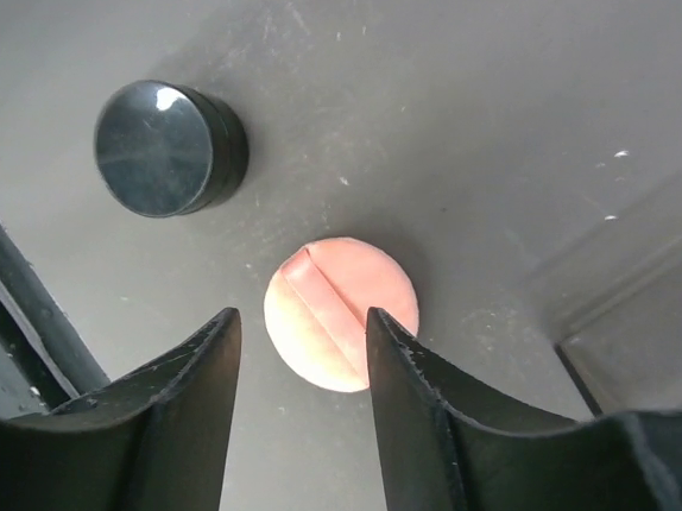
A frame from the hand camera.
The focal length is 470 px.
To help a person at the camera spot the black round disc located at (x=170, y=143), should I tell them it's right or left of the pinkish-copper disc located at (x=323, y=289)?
left
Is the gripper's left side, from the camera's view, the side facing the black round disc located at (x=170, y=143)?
yes
